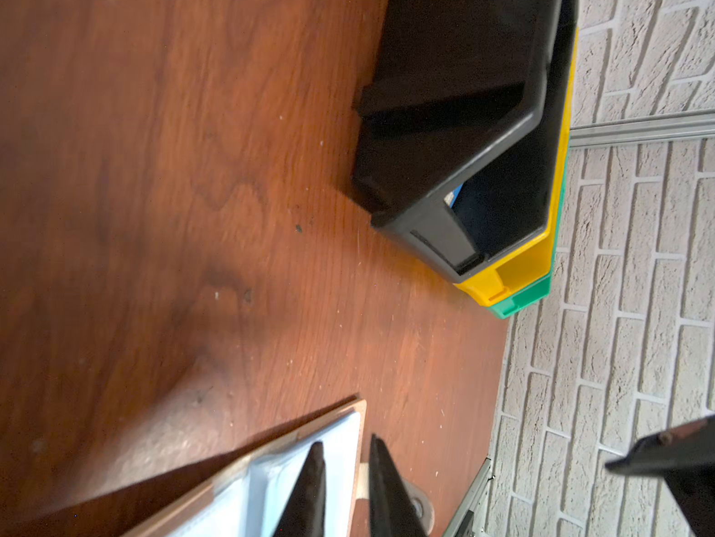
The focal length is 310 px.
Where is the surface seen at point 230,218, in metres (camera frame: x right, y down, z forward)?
(-0.044, -0.016, 0.105)

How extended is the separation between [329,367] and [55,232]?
0.393 feet

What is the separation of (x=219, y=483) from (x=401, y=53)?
190 millimetres

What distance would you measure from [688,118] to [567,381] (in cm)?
56.3

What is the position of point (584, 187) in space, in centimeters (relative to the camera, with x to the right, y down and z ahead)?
(53.9, -17.8, 74.1)

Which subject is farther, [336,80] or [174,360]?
[336,80]

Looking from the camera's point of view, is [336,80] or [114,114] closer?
[114,114]

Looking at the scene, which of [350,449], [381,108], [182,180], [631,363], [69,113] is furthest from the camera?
[631,363]

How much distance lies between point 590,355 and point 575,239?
25.1cm

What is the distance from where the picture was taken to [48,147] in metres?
0.067

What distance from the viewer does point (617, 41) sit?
51.9 cm

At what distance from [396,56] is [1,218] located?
0.519 ft

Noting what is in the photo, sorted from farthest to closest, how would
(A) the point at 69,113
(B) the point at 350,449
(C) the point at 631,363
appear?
(C) the point at 631,363 → (B) the point at 350,449 → (A) the point at 69,113

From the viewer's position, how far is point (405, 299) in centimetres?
23.1

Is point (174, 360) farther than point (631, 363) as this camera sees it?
No

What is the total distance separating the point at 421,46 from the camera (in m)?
0.146

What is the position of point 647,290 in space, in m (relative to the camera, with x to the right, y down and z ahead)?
(0.607, 0.043, 0.653)

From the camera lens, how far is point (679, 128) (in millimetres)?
648

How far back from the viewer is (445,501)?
0.412m

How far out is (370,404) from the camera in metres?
0.203

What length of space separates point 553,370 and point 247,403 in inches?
31.52

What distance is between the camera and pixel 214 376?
4.14 inches

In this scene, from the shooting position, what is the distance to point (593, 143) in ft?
2.387
